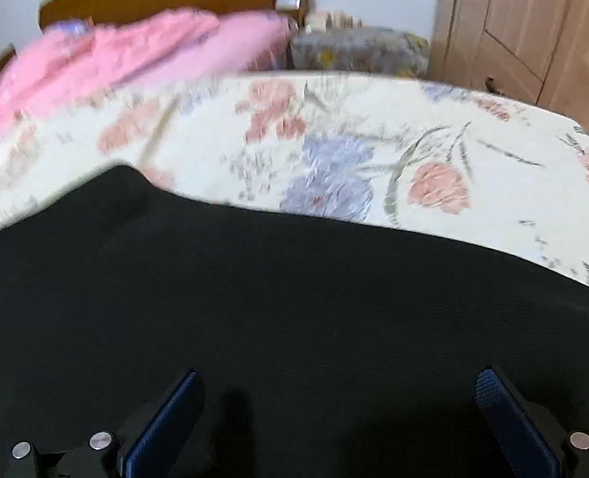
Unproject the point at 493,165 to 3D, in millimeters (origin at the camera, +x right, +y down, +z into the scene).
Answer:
(173, -72, 249)

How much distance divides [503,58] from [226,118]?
645mm

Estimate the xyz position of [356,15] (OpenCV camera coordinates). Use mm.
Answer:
(272, -1198, 1420)

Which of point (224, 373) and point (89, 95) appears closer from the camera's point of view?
point (224, 373)

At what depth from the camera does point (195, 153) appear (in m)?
0.30

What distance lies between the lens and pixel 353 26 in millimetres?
1408

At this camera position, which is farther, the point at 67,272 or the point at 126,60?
the point at 126,60

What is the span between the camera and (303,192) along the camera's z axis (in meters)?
0.24

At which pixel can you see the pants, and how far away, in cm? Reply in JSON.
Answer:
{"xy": [284, 300], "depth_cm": 15.5}

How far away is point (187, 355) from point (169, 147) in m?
0.23

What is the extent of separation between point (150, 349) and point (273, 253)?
83mm

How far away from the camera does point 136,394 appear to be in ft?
0.45

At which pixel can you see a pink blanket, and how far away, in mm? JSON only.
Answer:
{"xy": [115, 64], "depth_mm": 894}

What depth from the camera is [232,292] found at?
6.44 inches

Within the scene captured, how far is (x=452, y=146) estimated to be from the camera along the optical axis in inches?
10.60

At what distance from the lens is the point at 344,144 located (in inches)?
11.02

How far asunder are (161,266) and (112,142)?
25.4 centimetres

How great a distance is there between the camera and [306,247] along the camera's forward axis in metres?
0.17

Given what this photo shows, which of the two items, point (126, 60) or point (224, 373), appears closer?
point (224, 373)
